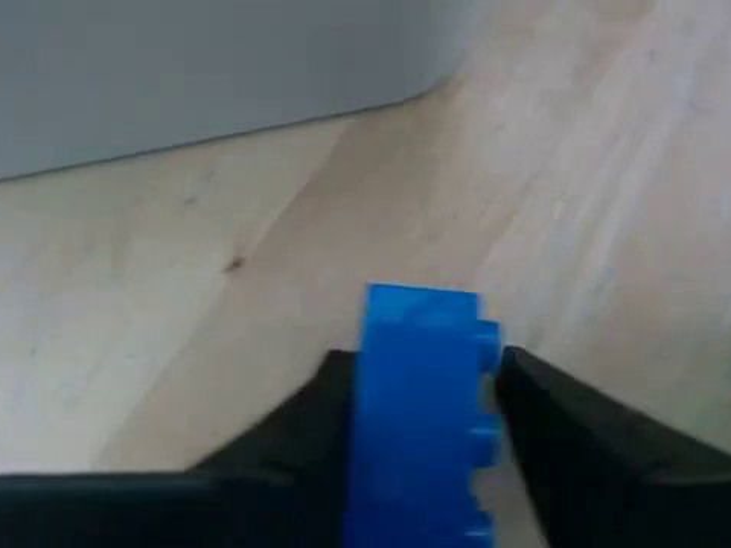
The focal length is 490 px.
Q1. Which one is deeper in the image, the spot at pixel (x=66, y=140) or the blue brick @ (x=416, y=404)?
A1. My answer is the spot at pixel (x=66, y=140).

Q2. How far away from the viewer does the spot at pixel (x=644, y=366) sit (m)?
A2. Looks like 0.093 meters.

Q3. How far is the spot at pixel (x=274, y=443) away from the blue brick @ (x=416, y=404) (m)?
A3. Around 0.024 meters, point to point.

